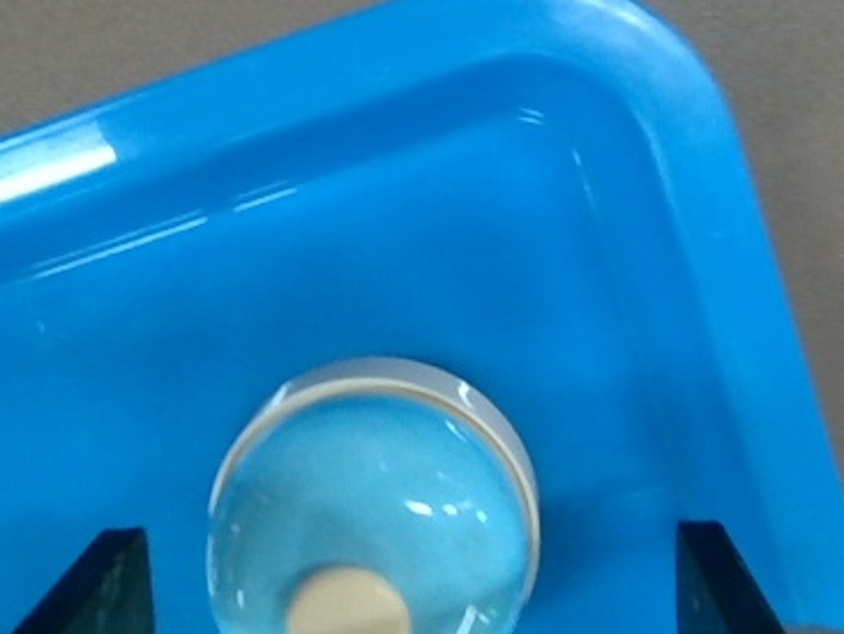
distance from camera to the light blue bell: 15 cm.
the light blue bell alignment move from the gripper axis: Left: 1 cm and up: 1 cm.
